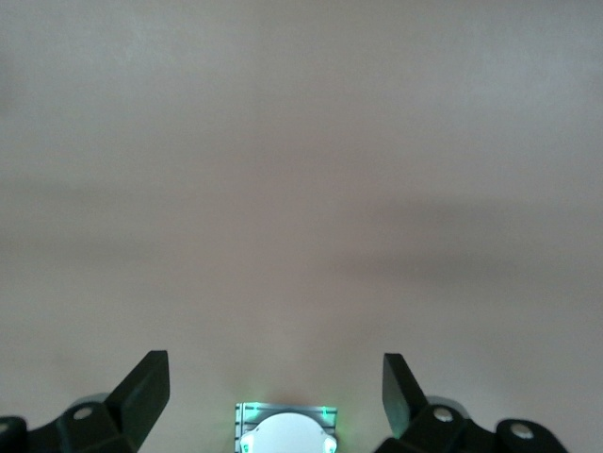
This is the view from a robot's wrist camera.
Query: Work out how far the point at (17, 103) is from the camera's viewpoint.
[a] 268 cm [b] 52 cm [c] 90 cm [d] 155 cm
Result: b
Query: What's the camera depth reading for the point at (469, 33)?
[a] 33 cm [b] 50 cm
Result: b
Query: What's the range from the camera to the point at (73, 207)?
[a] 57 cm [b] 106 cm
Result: a
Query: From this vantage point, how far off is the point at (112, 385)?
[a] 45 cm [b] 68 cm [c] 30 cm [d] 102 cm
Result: b
